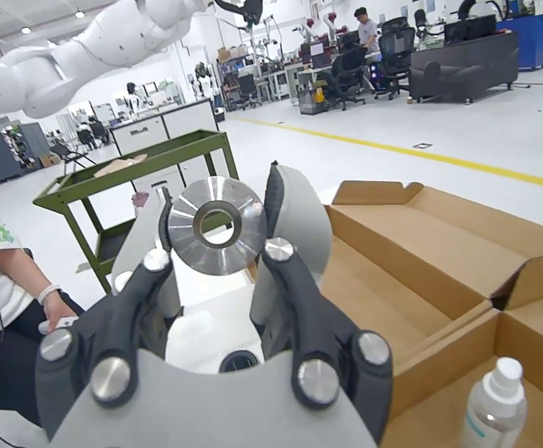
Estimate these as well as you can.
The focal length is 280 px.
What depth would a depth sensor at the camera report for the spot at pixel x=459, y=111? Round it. 2.9 m.
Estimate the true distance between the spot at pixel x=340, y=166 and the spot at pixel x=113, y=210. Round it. 2.3 m.
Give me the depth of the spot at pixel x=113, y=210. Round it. 2.7 m.
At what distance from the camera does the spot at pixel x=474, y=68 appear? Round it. 2.8 m.
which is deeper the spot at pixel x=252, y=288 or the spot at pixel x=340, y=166 The spot at pixel x=340, y=166.
